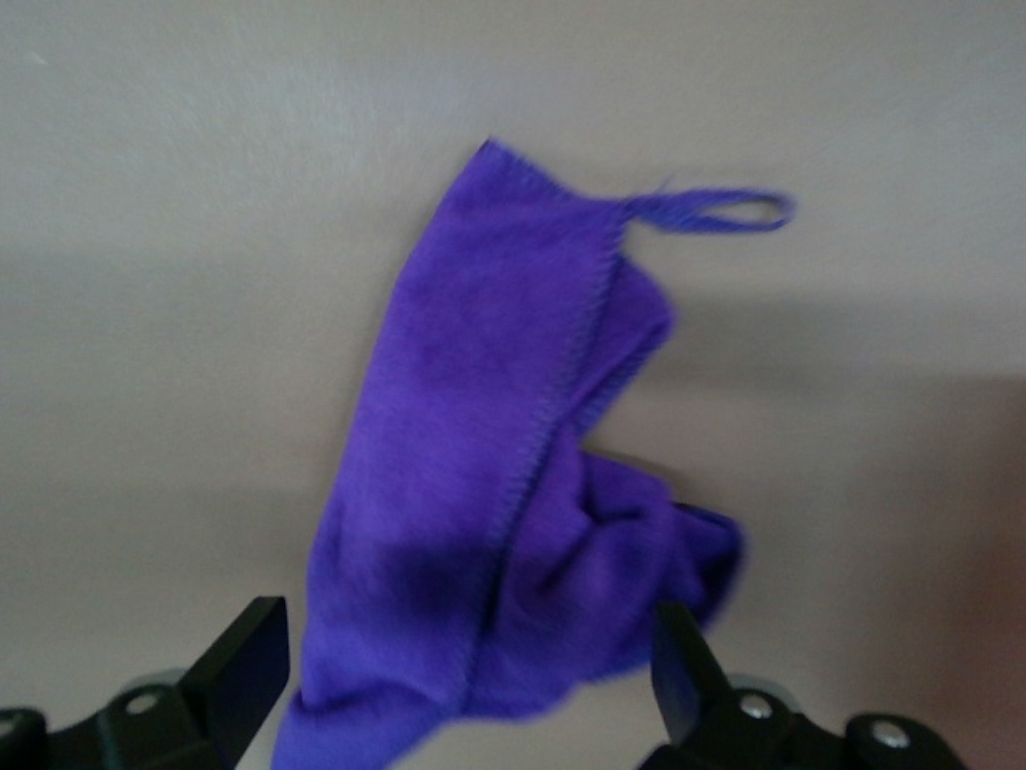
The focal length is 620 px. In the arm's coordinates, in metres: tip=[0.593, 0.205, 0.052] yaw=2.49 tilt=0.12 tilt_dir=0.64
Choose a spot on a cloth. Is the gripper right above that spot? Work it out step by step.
Cloth: at (492, 562)
Where the gripper would land: (482, 571)
Error right in the image ≈ 0.003 m
Error up in the image ≈ 0.003 m
Image right, in the arm's axes = (cos(yaw), sin(yaw)) = (cos(2.49), sin(2.49)) = (-0.795, 0.606)
Image up, in the arm's axes = (-sin(yaw), cos(yaw)) = (-0.606, -0.795)
Move = error right × image right + error up × image up = 0.003 × (-0.795, 0.606) + 0.003 × (-0.606, -0.795) = (-0.004, -0.001) m
Goal = tip + move = (0.593, 0.205) + (-0.004, -0.001) = (0.589, 0.204) m
Length of the move = √((-0.004)² + (-0.001)²) = 0.004 m
Lined up (within 0.02 m)? 0.004 < 0.02, so yes
